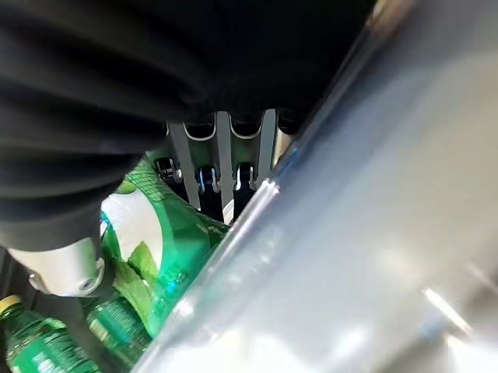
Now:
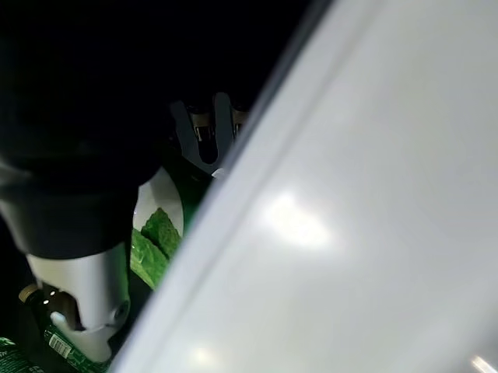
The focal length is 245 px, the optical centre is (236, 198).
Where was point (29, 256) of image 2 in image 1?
on the gripper
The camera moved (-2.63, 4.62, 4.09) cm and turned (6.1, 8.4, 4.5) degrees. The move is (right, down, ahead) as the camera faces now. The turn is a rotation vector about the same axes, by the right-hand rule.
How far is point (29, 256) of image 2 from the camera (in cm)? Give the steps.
Match in image 1: it moves with the camera, so can't triangulate
Estimated depth ≈ 5.9 cm
